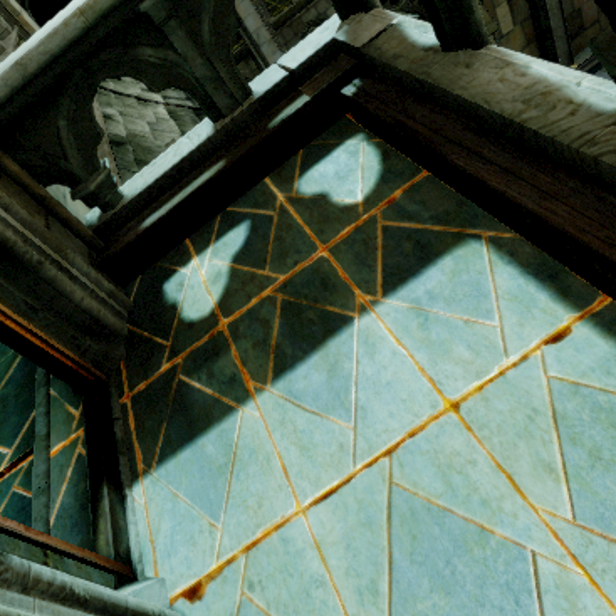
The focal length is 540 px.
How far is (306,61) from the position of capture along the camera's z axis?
305 centimetres

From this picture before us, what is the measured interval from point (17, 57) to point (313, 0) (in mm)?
15775

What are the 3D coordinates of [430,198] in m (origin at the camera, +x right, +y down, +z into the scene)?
(0.53, -0.49, 2.40)

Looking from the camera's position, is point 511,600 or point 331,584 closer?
point 511,600

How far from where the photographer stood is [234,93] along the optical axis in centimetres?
302

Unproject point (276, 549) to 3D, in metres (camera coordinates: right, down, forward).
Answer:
(-0.12, 0.79, 1.81)

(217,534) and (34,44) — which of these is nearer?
(217,534)

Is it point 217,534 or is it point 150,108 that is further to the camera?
point 150,108

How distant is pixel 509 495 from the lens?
1.59 m

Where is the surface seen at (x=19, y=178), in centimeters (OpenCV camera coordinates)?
(-158, -71, 275)

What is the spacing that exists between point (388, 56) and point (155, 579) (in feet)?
8.24

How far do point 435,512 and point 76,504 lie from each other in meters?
1.60

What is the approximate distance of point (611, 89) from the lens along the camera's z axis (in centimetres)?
182

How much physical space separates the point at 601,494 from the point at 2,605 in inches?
58.8

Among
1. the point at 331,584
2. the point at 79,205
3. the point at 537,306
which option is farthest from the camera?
the point at 79,205

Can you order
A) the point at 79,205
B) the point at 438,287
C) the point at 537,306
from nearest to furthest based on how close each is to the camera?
the point at 537,306, the point at 438,287, the point at 79,205

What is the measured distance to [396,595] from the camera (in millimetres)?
1579

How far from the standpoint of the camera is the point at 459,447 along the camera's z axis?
1732mm

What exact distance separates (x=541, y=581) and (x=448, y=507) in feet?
0.92

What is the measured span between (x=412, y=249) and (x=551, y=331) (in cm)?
67

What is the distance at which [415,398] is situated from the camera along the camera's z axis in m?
1.89

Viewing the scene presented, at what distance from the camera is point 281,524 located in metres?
1.86

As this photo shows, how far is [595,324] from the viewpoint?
5.75ft
